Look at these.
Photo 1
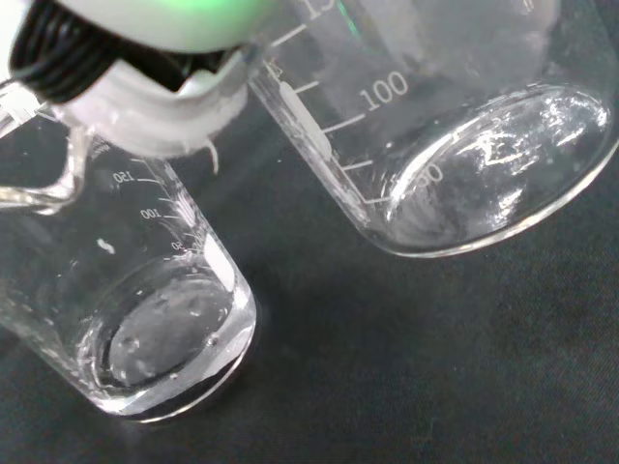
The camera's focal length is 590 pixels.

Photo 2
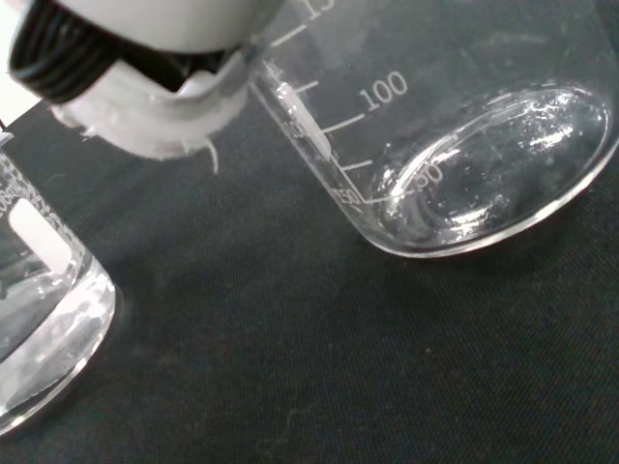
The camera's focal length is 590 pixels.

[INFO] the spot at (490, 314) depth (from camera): 113 millimetres.
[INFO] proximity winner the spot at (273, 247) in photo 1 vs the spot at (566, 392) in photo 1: The spot at (566, 392) in photo 1.
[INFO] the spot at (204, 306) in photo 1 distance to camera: 186 millimetres.
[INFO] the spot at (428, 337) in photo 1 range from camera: 178 millimetres.
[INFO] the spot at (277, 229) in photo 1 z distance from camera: 242 millimetres.
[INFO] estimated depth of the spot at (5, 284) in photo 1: 154 millimetres.
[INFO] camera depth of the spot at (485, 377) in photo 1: 163 millimetres.
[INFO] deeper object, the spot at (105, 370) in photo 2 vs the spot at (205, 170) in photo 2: The spot at (205, 170) in photo 2.
